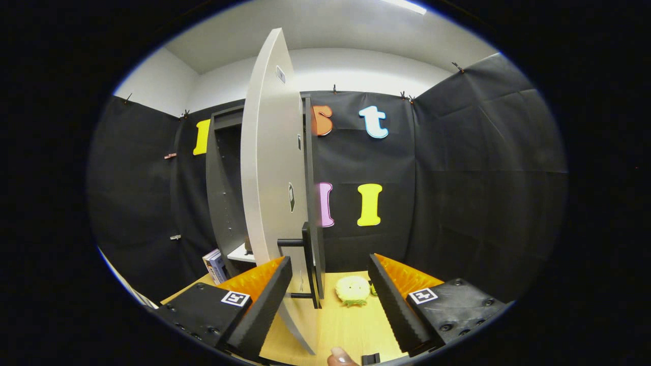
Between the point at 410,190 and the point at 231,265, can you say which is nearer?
the point at 231,265

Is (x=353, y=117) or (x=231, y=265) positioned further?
(x=353, y=117)

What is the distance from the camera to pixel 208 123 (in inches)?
32.10

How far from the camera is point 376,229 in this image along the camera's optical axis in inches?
40.85

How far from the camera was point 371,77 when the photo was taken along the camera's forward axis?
3.140ft

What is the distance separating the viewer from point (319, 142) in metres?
0.946

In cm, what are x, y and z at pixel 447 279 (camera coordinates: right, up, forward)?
(68.1, -59.9, 64.6)

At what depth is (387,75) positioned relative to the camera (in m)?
0.963

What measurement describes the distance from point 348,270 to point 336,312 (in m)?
0.558

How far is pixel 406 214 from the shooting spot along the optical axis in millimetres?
1048

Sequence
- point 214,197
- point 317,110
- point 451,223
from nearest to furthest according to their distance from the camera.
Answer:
point 214,197 → point 451,223 → point 317,110

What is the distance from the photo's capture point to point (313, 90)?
0.932 meters

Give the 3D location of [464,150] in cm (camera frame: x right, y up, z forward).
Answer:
(68.0, 22.7, 62.3)

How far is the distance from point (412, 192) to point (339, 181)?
0.513m

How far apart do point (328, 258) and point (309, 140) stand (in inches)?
35.26

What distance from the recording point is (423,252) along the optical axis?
3.016 feet

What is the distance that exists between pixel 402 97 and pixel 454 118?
50.7 cm

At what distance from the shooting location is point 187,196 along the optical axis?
2.661ft

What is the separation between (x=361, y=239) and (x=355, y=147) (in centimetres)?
67.6

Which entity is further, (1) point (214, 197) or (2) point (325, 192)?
(2) point (325, 192)

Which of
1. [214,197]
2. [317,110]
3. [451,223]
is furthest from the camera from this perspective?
[317,110]

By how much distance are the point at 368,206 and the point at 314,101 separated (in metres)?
0.843

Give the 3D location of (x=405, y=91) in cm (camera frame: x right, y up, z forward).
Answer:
(57.9, 87.1, 98.1)
